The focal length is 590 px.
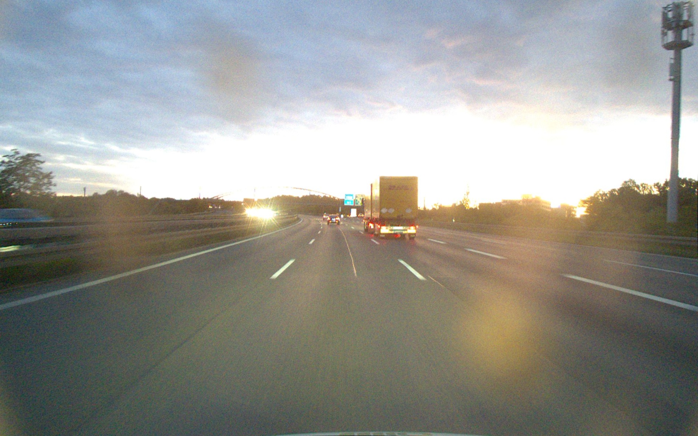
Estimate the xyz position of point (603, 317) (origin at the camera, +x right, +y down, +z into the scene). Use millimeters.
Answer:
(3696, 1465, 8727)

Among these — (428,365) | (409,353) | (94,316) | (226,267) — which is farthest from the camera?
(226,267)

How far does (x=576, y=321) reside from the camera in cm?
847

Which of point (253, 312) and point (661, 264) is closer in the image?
point (253, 312)

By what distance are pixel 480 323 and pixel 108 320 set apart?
5438mm

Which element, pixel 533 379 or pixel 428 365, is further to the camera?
pixel 428 365

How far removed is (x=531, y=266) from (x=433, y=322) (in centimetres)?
987

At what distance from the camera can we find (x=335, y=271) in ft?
53.0

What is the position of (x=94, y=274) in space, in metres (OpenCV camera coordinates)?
(-6.76, 1.48, 15.24)

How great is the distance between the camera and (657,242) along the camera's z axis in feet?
85.1

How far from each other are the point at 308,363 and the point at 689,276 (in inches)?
480

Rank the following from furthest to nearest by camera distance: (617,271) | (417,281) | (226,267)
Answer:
(226,267), (617,271), (417,281)

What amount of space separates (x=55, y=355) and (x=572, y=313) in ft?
23.7

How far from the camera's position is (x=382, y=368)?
19.4 ft

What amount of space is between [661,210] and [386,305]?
3022cm

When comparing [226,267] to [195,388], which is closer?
[195,388]

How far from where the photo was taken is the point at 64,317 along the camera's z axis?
8.85m

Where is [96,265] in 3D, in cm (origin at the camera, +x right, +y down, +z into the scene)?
(-728, 137, 1659)

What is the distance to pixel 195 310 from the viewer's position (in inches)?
378

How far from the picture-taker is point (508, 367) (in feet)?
19.5

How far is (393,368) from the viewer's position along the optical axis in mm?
5903

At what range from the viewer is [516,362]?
241 inches

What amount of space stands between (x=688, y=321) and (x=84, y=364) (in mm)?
7942
